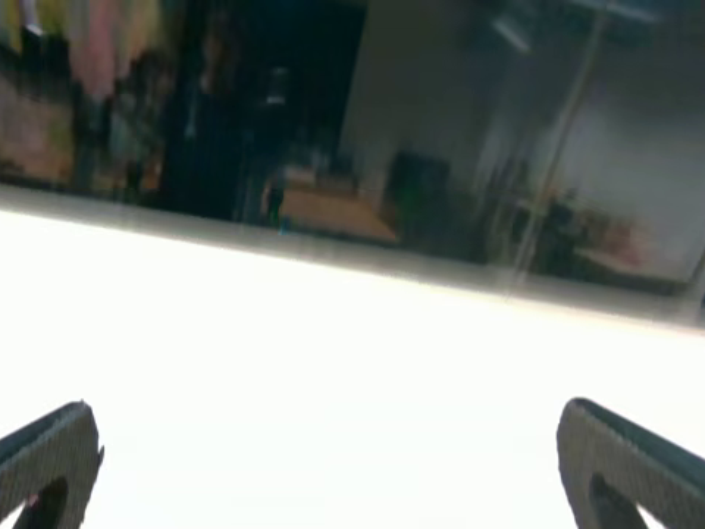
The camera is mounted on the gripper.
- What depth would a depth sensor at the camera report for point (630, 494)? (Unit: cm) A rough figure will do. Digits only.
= 8
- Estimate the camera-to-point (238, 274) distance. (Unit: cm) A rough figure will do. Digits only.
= 50
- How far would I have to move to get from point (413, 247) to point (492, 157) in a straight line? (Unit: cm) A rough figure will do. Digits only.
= 13
